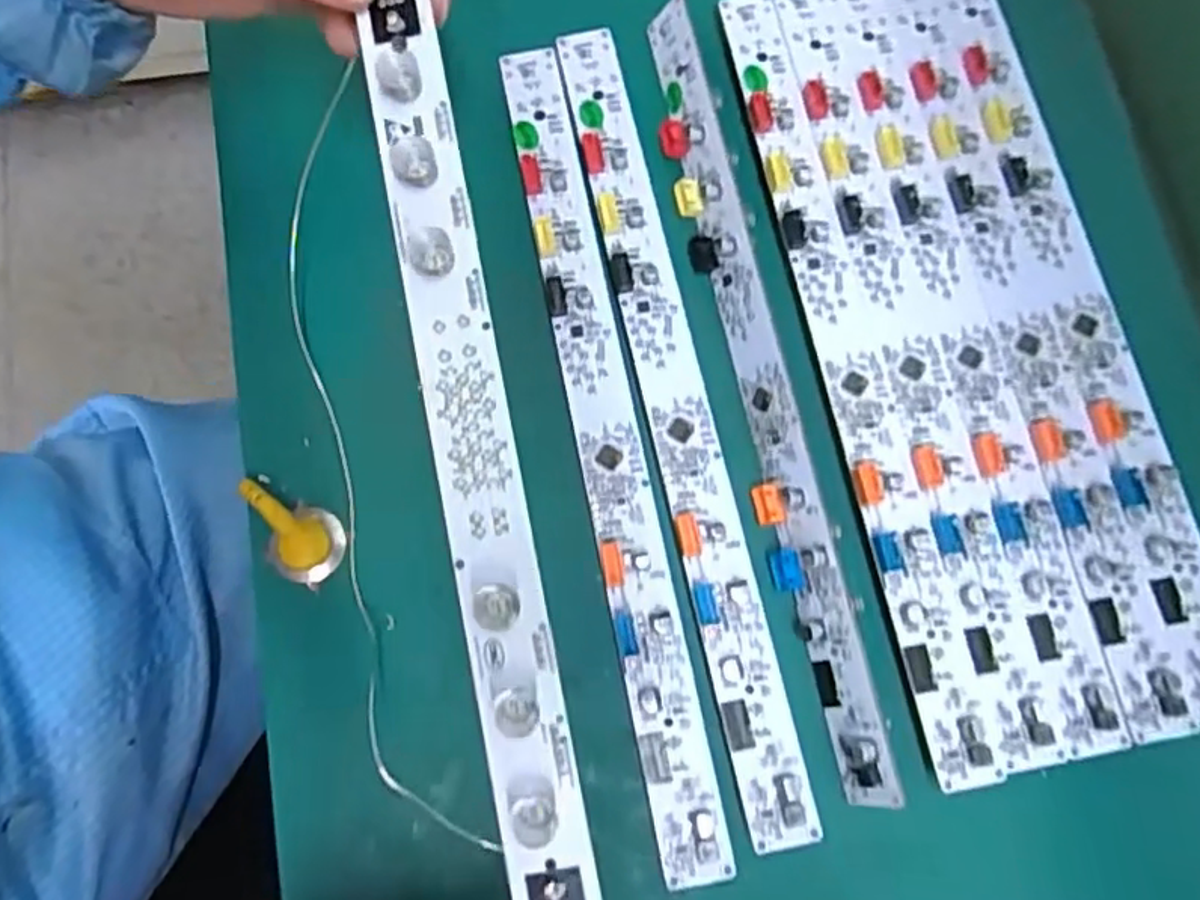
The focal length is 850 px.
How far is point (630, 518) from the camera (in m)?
0.285
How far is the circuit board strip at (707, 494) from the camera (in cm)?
29.0
